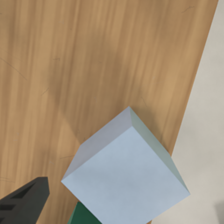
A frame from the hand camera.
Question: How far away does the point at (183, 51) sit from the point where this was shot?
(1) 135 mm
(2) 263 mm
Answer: 1

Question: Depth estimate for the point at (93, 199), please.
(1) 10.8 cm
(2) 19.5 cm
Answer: 1

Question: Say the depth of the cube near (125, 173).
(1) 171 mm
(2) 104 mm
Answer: 2

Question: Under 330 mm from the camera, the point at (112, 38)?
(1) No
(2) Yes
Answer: 2

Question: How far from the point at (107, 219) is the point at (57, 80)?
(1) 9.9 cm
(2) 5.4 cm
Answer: 1

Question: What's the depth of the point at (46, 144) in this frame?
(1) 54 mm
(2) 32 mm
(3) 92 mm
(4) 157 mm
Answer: 4

